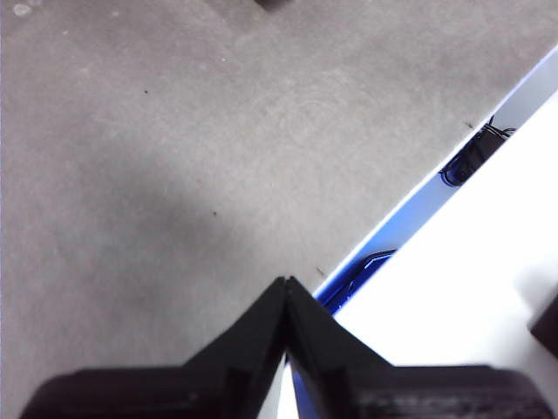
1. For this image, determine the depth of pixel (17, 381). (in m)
roughly 0.308 m
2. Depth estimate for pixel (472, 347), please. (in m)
roughly 0.334 m
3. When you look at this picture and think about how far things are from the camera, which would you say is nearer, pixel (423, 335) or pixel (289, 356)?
pixel (289, 356)
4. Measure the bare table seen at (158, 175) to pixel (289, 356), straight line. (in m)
roughly 0.290 m
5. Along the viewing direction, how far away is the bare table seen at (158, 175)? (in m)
roughly 0.369 m
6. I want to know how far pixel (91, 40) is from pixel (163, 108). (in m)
roughly 0.111 m
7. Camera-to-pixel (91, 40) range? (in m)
roughly 0.410 m
